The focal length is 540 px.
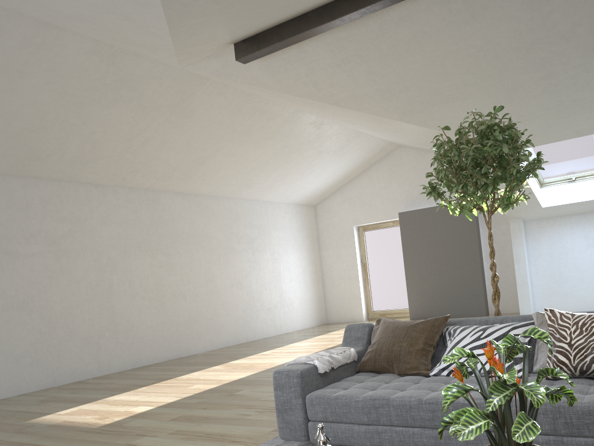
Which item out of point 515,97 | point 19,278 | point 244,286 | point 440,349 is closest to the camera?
point 440,349

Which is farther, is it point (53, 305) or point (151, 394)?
point (53, 305)

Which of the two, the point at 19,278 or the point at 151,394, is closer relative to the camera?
the point at 151,394

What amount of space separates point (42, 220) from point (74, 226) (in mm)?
450

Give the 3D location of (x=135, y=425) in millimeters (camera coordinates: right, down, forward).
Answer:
(-1317, 1650, 4437)

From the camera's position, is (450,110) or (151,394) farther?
(450,110)

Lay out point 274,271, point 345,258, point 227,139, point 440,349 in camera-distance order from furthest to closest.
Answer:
point 345,258 → point 274,271 → point 227,139 → point 440,349

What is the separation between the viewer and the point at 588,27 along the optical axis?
5.28m

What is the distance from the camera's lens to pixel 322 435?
1642 mm

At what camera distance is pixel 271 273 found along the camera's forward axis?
1122 centimetres

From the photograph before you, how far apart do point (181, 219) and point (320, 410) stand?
7104mm

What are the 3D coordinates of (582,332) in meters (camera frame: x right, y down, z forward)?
(1.35, 0.52, 2.46)

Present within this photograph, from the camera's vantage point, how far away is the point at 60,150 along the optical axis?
23.9 feet

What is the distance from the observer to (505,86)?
20.3ft

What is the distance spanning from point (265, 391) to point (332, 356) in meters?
2.26

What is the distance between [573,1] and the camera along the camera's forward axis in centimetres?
503

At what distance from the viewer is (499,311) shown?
3.50m

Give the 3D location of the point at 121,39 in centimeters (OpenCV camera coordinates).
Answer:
(-164, -172, 545)

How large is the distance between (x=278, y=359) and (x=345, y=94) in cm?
360

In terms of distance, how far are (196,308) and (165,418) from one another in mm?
4958

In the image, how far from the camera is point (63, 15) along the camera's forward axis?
488 centimetres

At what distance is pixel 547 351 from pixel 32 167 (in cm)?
676

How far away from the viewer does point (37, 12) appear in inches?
198
